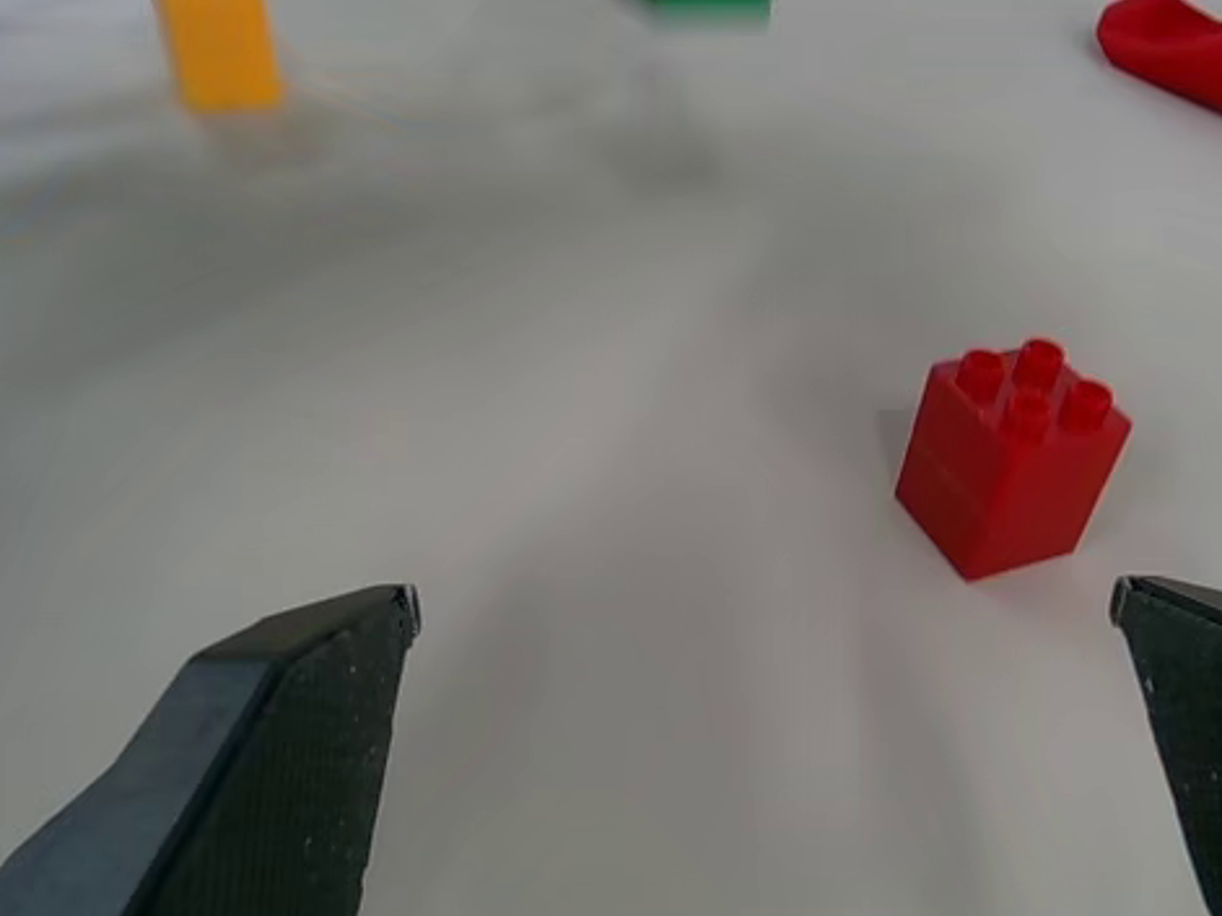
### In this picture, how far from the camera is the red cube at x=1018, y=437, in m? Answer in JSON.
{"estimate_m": 0.196}

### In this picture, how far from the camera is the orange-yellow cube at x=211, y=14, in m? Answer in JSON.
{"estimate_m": 0.310}

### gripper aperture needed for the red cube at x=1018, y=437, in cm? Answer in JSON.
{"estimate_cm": 4.1}

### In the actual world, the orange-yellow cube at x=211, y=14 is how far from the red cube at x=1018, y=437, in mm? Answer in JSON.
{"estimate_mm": 280}

